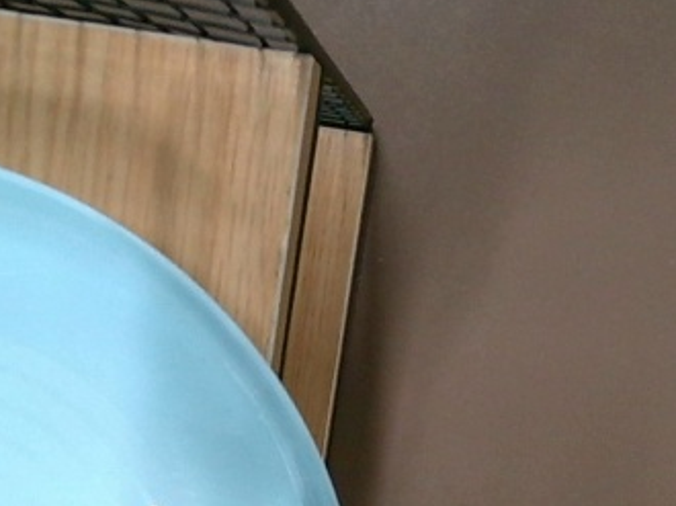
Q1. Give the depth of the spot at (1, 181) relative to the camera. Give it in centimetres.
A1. Roughly 14.6 centimetres

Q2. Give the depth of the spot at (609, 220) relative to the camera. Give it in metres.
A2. Roughly 0.311 metres

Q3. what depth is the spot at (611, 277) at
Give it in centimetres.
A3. Roughly 31.2 centimetres

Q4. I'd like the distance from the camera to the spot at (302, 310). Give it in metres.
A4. Roughly 0.292 metres

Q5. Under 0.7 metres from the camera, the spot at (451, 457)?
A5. Yes

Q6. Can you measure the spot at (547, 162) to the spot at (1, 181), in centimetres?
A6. Roughly 22.1 centimetres

